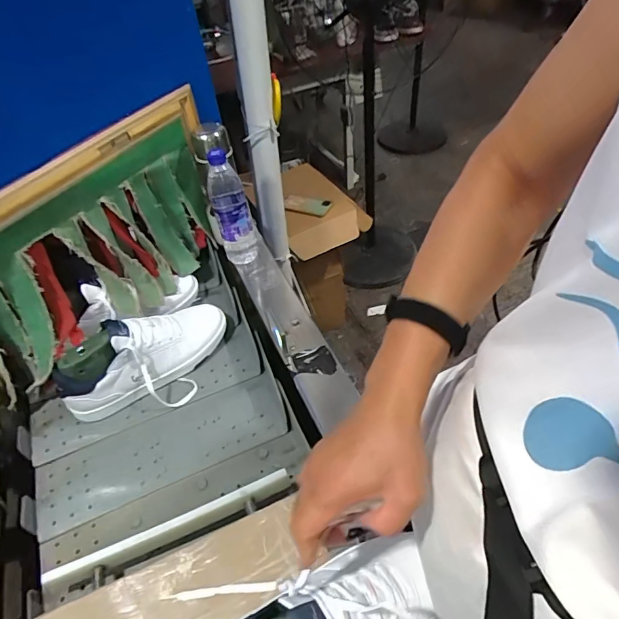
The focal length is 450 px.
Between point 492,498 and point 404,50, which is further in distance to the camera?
point 404,50

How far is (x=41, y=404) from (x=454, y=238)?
71.3 centimetres

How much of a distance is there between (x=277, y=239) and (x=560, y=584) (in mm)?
1080

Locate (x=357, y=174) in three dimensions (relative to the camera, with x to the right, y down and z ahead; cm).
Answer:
(25.6, -71.9, 241.3)

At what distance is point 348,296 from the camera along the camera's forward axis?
1781 millimetres

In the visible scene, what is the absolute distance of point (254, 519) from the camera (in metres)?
0.56

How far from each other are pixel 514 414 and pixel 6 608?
0.75 m

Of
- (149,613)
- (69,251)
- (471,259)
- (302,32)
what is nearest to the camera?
(471,259)

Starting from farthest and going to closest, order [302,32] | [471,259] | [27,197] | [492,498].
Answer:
[302,32] → [27,197] → [471,259] → [492,498]

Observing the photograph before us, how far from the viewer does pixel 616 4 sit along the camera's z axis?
30.2cm

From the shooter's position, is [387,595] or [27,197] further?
[27,197]

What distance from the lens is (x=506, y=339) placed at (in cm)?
33.5

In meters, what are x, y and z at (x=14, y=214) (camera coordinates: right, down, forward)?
(-0.411, -0.133, 0.633)

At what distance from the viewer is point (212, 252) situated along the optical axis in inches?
37.52

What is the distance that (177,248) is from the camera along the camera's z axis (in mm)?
877

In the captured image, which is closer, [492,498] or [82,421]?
[492,498]

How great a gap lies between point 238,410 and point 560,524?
55.6cm

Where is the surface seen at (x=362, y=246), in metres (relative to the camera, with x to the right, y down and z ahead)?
(0.220, -0.260, 1.869)

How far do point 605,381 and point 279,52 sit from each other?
6.070 ft

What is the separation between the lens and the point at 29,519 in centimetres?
63.7

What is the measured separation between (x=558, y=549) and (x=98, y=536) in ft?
1.97

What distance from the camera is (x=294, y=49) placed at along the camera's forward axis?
1840 mm

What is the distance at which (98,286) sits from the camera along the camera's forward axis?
0.77 metres
